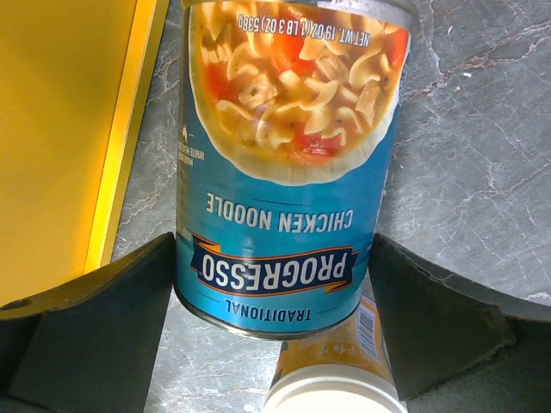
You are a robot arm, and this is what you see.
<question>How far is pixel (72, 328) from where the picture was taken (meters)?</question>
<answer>0.072 m</answer>
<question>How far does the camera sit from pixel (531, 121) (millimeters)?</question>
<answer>158 mm</answer>
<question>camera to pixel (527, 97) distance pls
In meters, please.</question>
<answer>0.155 m</answer>
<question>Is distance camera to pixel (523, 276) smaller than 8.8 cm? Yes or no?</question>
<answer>no</answer>
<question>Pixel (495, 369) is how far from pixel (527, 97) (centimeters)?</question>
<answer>14.3 cm</answer>
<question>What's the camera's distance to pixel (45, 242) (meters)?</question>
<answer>0.162 m</answer>
